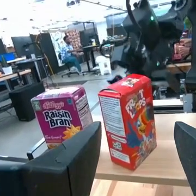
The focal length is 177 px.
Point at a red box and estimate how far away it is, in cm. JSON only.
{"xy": [128, 119], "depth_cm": 23.4}
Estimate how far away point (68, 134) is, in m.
0.27
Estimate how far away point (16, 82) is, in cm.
374.9
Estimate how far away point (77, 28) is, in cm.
472.9
